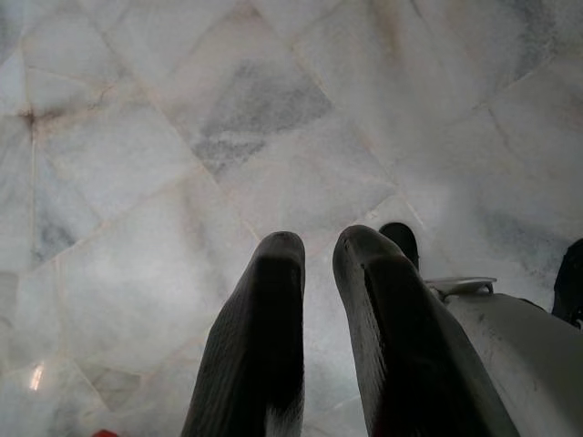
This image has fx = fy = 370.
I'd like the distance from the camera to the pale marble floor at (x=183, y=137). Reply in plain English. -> Approximately 72.2 cm.
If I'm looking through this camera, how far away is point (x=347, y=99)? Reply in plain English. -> Somewhere near 66.4 cm.
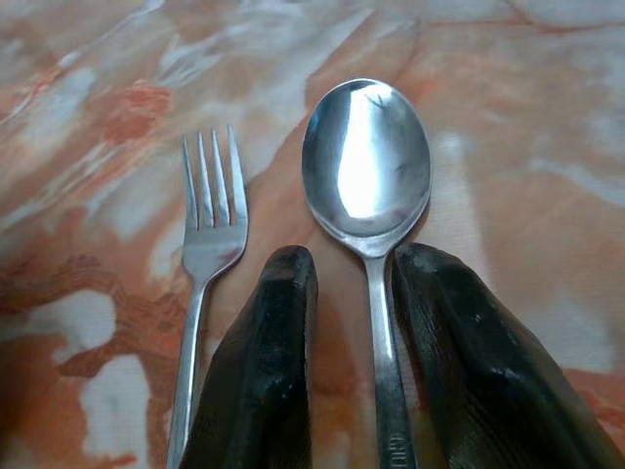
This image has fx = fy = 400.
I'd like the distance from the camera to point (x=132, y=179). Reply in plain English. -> Approximately 16.1 cm.
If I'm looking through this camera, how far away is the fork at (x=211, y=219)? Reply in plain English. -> Somewhere near 13.7 cm.
